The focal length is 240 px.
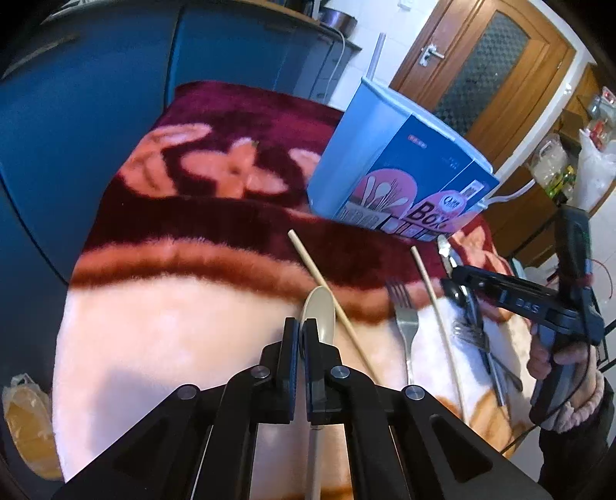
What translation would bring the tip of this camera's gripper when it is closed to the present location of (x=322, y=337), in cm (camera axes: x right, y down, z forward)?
(1.2, 0.8, 0.1)

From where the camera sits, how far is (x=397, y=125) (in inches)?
4.81

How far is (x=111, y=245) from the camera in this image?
0.119m

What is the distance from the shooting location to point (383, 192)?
0.563ft

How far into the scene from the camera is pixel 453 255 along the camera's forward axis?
22.4 cm

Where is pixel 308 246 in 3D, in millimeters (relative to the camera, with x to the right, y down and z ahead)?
(4, -12, 169)

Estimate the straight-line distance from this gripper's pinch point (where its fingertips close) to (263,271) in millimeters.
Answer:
42

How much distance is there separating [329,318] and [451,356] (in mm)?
119

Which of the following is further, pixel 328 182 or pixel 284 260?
pixel 328 182

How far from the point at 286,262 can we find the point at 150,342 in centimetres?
9.7

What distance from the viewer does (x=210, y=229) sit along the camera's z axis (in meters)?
0.151

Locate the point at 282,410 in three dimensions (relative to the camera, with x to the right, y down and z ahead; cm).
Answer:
(-0.6, 4.7, 6.5)

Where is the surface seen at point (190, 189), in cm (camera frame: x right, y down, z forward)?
(-9.6, -6.4, 18.2)

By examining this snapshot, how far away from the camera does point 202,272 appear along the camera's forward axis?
0.438 ft

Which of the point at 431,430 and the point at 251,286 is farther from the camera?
the point at 251,286

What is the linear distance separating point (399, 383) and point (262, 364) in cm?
10.4

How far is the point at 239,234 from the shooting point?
6.15 inches

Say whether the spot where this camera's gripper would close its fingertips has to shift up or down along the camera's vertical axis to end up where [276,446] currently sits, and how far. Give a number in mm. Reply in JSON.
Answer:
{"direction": "down", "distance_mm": 59}

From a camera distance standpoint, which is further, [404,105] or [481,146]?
[481,146]

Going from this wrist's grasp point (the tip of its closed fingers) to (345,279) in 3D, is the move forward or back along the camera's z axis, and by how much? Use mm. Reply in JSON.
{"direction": "forward", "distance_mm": 35}

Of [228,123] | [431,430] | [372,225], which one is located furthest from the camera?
[228,123]

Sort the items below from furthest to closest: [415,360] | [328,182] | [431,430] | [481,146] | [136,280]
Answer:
[481,146]
[328,182]
[415,360]
[136,280]
[431,430]

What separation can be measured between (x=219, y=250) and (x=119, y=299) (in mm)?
71

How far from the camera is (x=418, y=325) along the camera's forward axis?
158 mm

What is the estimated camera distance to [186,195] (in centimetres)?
16.4

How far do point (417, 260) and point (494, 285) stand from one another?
79 mm

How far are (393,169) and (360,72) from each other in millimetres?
1462
